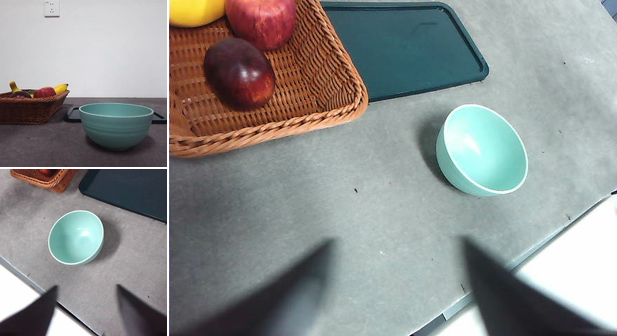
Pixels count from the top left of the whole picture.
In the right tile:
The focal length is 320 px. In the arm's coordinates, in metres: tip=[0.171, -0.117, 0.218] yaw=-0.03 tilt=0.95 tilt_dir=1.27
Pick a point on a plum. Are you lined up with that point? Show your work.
Plum: pixel (239, 71)
Going straight down, the gripper lands at: (320, 311)
Offset right in the picture ≈ -0.105 m
Offset up in the picture ≈ 0.180 m
Picture right, in the arm's axes = (cos(yaw), sin(yaw)) = (cos(-0.03), sin(-0.03)) = (1.000, -0.030)
Picture up, in the arm's axes = (-sin(yaw), cos(yaw)) = (0.030, 1.000)
Move = offset right × picture right + offset up × picture up = -0.105 × (1.000, -0.030) + 0.180 × (0.030, 1.000) = (-0.100, 0.183) m
Target = tip + move = (0.171, -0.117) + (-0.100, 0.183) = (0.071, 0.066) m
Distance to move = √((-0.100)² + 0.183²) = 0.209 m
Lined up (within 0.02 m)? 0.209 ≥ 0.02, so no
